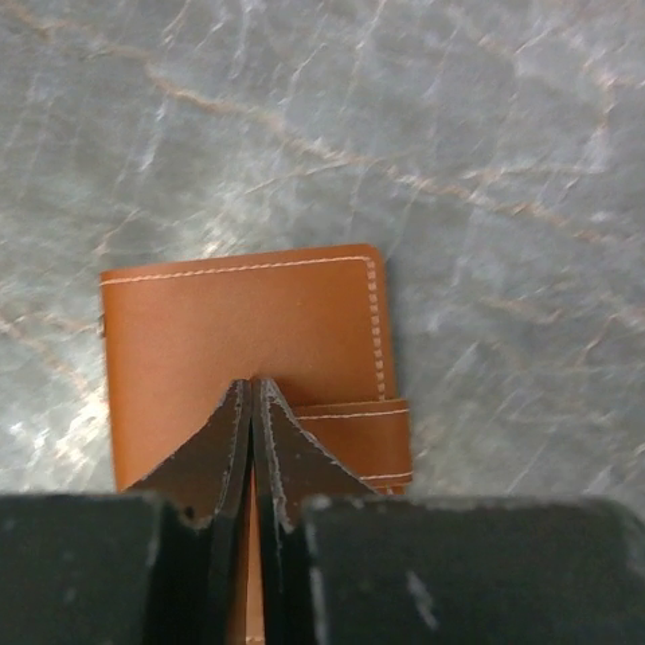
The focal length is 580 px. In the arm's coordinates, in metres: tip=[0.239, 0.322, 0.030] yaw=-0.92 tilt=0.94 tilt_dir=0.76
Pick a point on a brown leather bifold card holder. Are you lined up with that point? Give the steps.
Brown leather bifold card holder: pixel (215, 321)
Spot straight below the gripper: (264, 386)
Error right in the picture ≈ -0.011 m
Error up in the picture ≈ 0.018 m
Picture right, in the arm's axes = (cos(yaw), sin(yaw)) = (cos(-0.92), sin(-0.92)) = (0.606, -0.796)
Picture up, in the arm's axes = (-sin(yaw), cos(yaw)) = (0.796, 0.606)
Move = error right × picture right + error up × picture up = -0.011 × (0.606, -0.796) + 0.018 × (0.796, 0.606) = (0.008, 0.020) m
New position = tip + move = (0.239, 0.322) + (0.008, 0.020) = (0.247, 0.342) m
Length of the move = √(0.008² + 0.020²) = 0.022 m
Lined up (within 0.02 m)? 0.022 ≥ 0.02, so no
